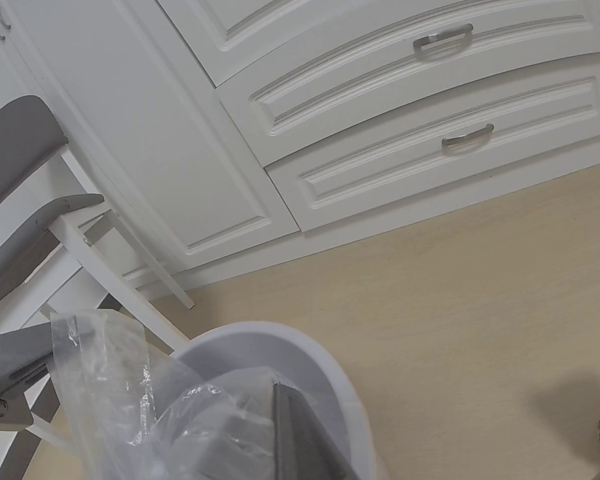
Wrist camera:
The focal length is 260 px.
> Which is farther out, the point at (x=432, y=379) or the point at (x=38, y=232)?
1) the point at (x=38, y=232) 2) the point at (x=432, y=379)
2
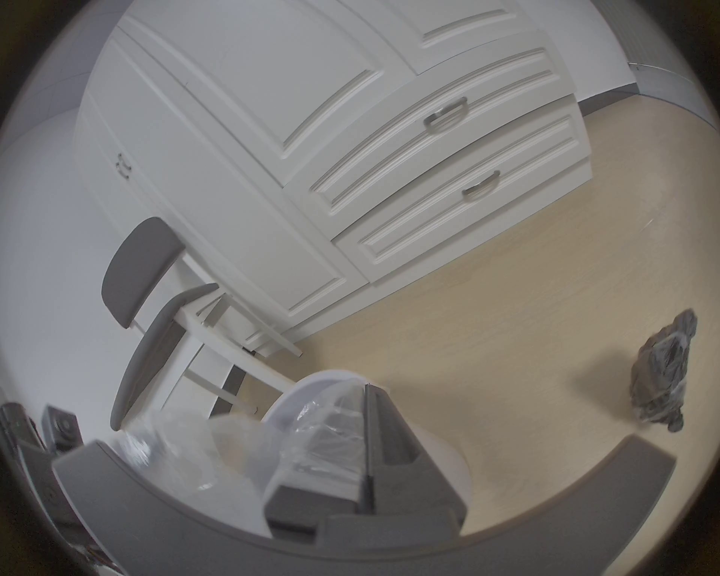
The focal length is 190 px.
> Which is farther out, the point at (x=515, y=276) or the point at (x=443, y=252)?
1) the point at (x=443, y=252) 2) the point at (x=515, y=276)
1
